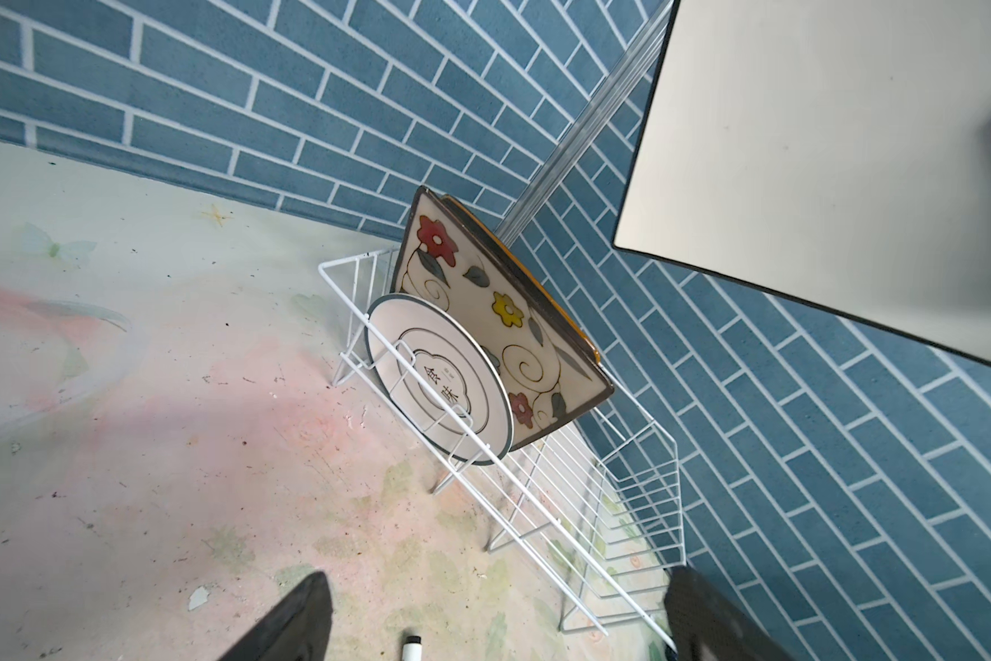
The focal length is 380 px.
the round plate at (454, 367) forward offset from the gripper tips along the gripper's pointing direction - 9.7 in
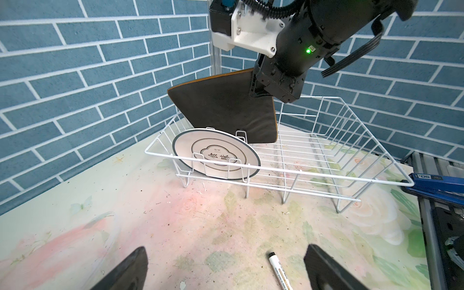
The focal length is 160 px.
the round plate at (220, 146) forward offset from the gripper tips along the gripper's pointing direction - 9.1 in
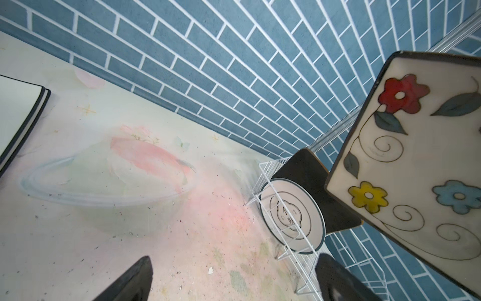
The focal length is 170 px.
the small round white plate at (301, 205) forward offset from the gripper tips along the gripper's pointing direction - 9.3 in
